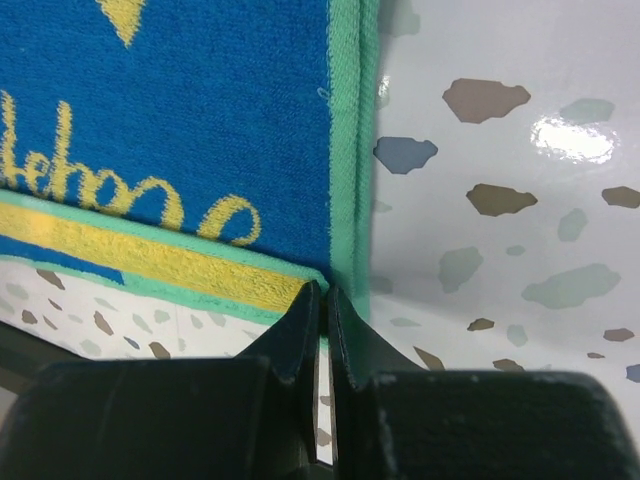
Query: depth of the spot at column 304, row 90
Measure in centimetres.
Result: 11.3 centimetres
Query: depth of the spot at column 154, row 167
Measure in centimetres.
Result: 14.5 centimetres
Query: depth of the spot at column 383, row 164
Measure in centimetres.
Result: 12.4 centimetres
Query: depth of the spot at column 454, row 150
Measure in centimetres.
Result: 11.4 centimetres
Query: depth of the spot at column 79, row 258
Measure in centimetres.
Result: 18.9 centimetres
Query: depth of the spot at column 371, row 358
Measure in centimetres.
Result: 8.0 centimetres
Query: Could you estimate how far the spot at column 291, row 369 is from the camera, in centimetres?
Result: 7.2 centimetres
Query: How long would a straight line from the spot at column 79, row 258 to the spot at column 383, row 164 be, in centimetres?
Result: 15.6 centimetres
